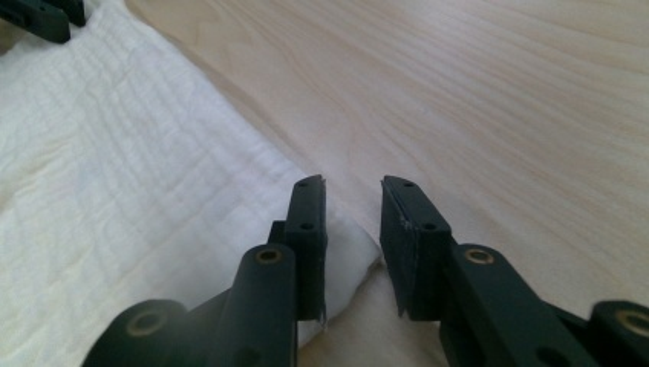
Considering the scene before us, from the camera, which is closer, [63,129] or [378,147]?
[378,147]

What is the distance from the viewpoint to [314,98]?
15.2 centimetres

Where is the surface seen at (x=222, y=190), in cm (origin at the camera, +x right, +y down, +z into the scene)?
(-3.6, 0.2, 12.0)

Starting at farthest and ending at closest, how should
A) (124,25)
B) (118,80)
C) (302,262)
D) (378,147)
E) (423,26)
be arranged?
(124,25) → (118,80) → (423,26) → (378,147) → (302,262)

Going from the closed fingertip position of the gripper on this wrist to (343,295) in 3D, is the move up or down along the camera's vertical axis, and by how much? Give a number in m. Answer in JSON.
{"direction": "down", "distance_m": 0.023}

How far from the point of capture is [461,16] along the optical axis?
0.16m

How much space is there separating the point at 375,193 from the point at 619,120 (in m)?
0.09

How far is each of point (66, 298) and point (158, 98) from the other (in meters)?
0.10

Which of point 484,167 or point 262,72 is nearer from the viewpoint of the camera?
point 484,167

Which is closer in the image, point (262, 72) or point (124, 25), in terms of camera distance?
point (262, 72)

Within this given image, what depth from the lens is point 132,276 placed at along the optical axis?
105 mm

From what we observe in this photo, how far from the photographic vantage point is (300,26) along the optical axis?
0.18 metres

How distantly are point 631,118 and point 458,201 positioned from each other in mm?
68

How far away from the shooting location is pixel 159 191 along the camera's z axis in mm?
129

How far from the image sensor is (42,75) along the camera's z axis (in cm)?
20.4

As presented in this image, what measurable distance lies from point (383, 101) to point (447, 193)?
1.98 inches

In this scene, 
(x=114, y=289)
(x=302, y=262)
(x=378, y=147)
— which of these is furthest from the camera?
(x=378, y=147)

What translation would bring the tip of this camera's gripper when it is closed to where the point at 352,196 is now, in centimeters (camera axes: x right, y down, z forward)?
(0.2, -0.4, 1.0)

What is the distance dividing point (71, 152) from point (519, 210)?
0.20m

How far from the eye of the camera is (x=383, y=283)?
0.10 m

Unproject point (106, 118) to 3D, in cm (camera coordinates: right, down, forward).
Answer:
(-11.1, -3.4, 17.0)

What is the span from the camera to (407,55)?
0.15m

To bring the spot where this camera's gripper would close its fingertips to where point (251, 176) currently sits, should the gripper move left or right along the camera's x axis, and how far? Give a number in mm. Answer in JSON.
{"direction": "left", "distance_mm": 35}

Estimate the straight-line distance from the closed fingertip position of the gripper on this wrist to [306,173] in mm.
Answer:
27

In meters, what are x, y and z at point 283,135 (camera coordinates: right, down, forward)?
(-0.017, -0.021, 0.144)

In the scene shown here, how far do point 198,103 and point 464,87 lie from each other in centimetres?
12.1

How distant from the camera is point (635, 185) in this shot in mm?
104
